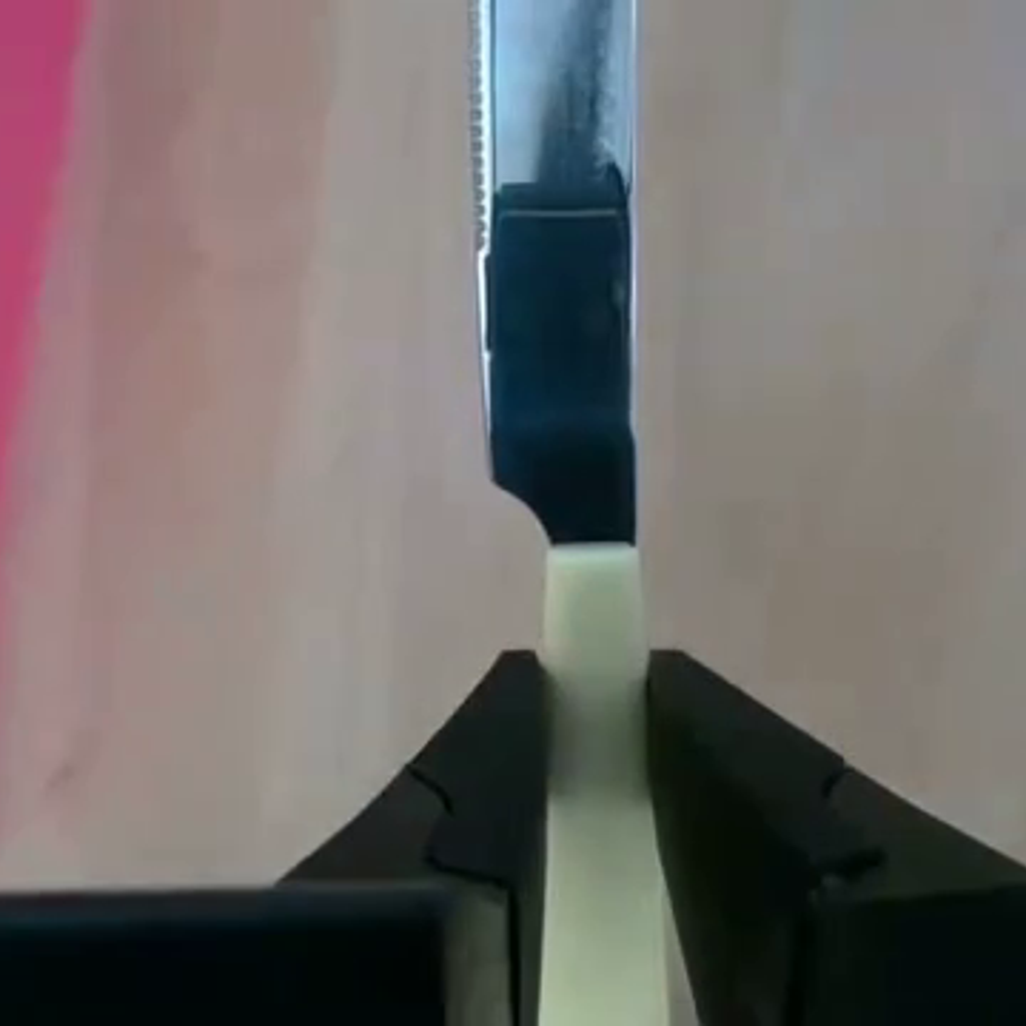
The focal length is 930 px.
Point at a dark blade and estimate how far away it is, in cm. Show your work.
Position in the image: (562, 317)
Edges: (483, 272), (631, 272)
Apparent size = 631 − 483 = 148 px
Actual size ≈ 1.5 cm
Distance from the camera = focal length × actual size / apparent size = 930 × 1.5 / 148 = 9.4 cm
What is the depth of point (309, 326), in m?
0.176
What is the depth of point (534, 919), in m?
0.076
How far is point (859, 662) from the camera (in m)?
0.154
